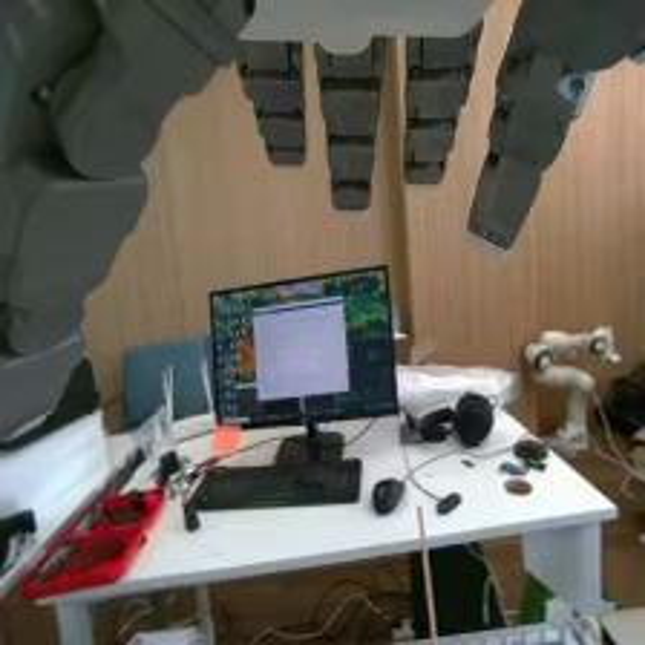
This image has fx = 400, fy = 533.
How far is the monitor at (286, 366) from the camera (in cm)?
119.1
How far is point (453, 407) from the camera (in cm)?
120.6
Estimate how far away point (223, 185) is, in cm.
280.3
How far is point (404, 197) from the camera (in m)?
2.653
